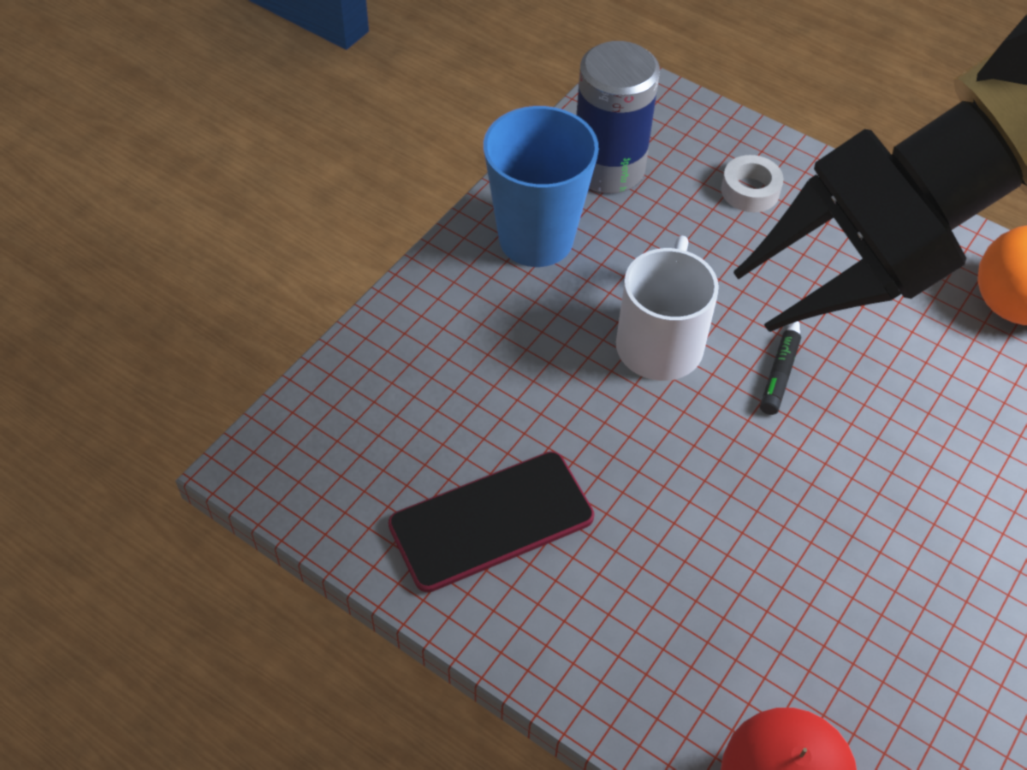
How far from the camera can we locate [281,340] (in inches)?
76.71

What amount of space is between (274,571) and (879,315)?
979 millimetres

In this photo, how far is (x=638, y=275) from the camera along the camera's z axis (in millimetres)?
985

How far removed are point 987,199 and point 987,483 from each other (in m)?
0.351

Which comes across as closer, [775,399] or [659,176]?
[775,399]

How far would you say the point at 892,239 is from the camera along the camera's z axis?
65.5 cm

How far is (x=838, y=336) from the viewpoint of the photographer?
102.9cm

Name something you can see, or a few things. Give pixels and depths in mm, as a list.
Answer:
- mug [667, 295]: 1019 mm
- marker [780, 370]: 988 mm

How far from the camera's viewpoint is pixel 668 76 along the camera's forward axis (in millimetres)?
1209

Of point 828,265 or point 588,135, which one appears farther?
point 828,265

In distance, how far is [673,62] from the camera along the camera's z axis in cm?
234.3

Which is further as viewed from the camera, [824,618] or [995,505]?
[995,505]

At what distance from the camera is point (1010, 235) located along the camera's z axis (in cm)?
100.8

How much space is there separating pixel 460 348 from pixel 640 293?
0.153m

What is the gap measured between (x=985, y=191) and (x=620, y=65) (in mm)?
439

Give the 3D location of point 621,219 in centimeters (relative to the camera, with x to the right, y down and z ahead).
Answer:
(9.5, -14.6, 109.9)

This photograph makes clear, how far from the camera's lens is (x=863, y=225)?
67.1 cm

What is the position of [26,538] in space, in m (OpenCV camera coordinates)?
(-0.678, 0.214, 1.741)
